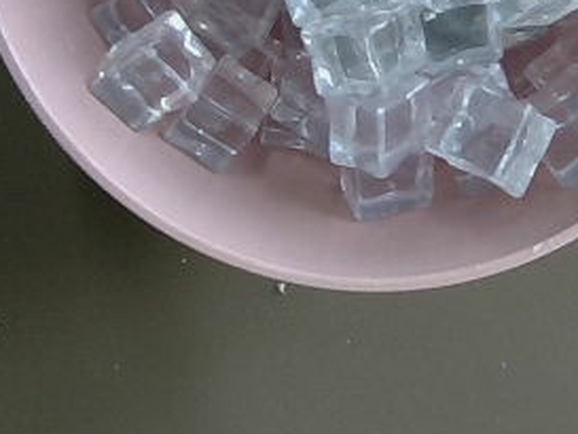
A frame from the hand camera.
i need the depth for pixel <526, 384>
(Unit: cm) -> It's about 35.2 cm away.
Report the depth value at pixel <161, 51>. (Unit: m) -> The depth is 0.270 m.
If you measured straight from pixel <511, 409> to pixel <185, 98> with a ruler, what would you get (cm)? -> About 16.9 cm.
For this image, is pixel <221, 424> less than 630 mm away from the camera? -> Yes.
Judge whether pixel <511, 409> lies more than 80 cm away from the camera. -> No.
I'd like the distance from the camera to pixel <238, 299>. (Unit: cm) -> Its depth is about 35.0 cm.
